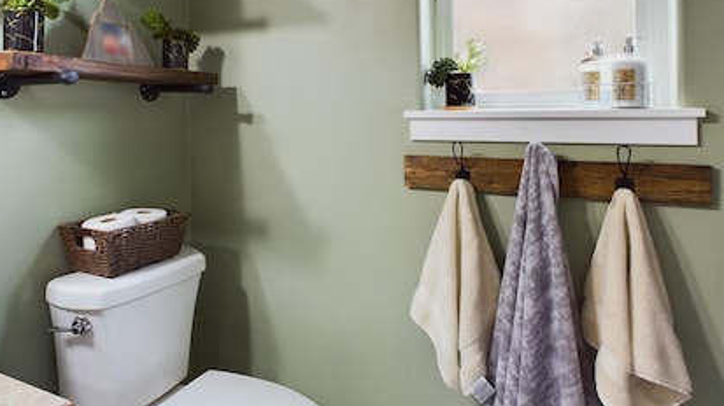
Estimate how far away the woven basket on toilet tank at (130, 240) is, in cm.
133.6
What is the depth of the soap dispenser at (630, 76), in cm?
118.6
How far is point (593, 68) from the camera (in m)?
1.256
